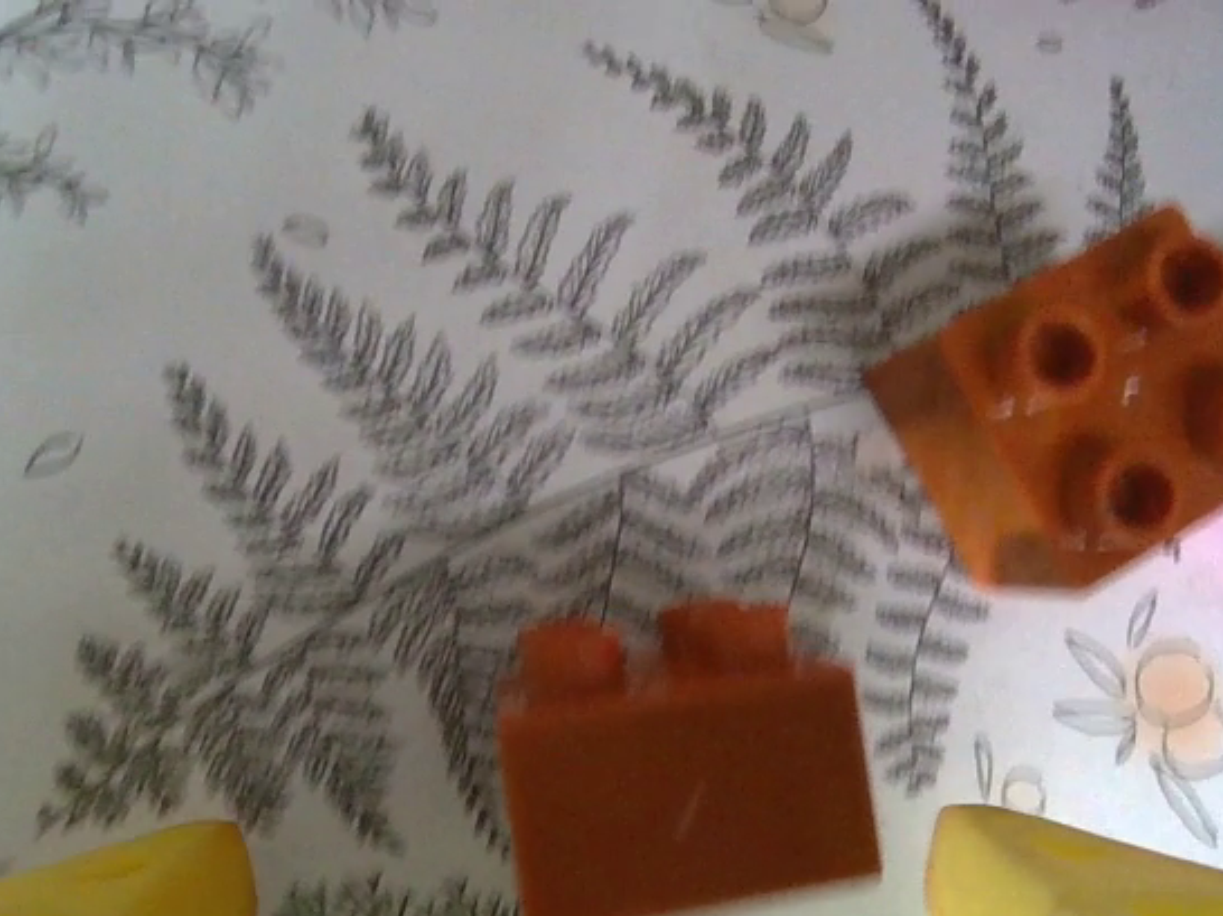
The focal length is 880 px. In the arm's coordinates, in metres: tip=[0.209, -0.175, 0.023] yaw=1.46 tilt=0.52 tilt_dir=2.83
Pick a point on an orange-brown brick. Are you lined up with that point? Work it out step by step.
Orange-brown brick: pixel (688, 773)
Spot straight below the gripper: (588, 858)
Offset right in the image ≈ 0.006 m
Offset up in the image ≈ 0.013 m
Image right, in the arm's axes = (cos(yaw), sin(yaw)) = (cos(1.46), sin(1.46)) = (0.111, 0.994)
Image up, in the arm's axes = (-sin(yaw), cos(yaw)) = (-0.994, 0.111)
Move = offset right × image right + offset up × image up = 0.006 × (0.111, 0.994) + 0.013 × (-0.994, 0.111) = (-0.012, 0.007) m
Goal = tip + move = (0.209, -0.175) + (-0.012, 0.007) = (0.197, -0.168) m
Length of the move = √((-0.012)² + 0.007²) = 0.014 m
Lined up (within 0.02 m)? 0.014 < 0.02, so yes
